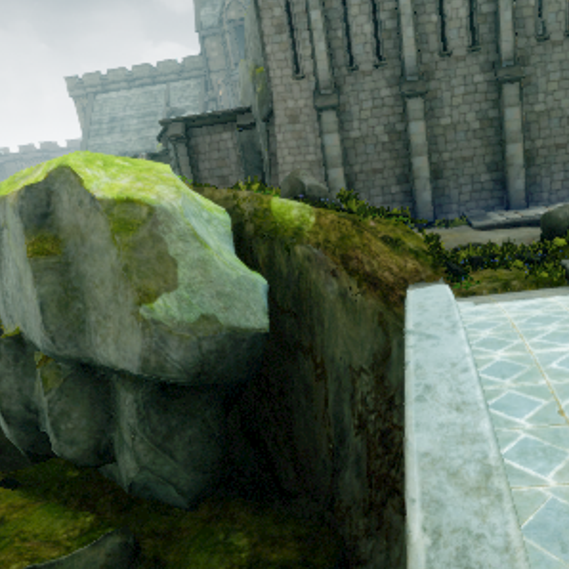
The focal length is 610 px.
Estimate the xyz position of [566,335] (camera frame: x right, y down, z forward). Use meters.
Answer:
(3.51, 0.65, 7.25)

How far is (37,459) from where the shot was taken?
48.0ft

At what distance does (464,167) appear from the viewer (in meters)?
21.9

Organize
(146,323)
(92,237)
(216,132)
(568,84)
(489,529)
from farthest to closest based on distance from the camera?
(216,132) → (568,84) → (92,237) → (146,323) → (489,529)

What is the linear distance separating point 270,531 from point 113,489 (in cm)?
377

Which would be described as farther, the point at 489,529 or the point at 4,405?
the point at 4,405

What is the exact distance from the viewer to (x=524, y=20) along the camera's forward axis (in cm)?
2082

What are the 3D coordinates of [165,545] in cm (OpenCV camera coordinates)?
(-228, 508, 1154)

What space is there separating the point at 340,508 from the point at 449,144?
14.7 metres

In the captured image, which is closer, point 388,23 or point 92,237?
point 92,237

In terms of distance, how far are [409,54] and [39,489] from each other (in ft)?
57.3

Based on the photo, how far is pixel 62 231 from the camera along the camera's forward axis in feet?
36.6

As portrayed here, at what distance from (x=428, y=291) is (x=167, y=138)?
25.2 meters

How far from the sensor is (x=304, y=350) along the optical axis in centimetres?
1211

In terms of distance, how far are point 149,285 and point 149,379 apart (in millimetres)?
1471

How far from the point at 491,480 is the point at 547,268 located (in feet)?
29.1

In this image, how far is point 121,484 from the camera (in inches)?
486

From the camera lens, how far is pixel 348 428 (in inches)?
461

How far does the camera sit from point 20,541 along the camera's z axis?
35.5ft

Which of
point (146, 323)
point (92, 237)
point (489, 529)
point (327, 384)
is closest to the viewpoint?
point (489, 529)

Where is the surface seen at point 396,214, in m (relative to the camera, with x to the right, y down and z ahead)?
(2.63, -1.52, 14.20)

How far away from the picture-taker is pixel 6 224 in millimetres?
12428
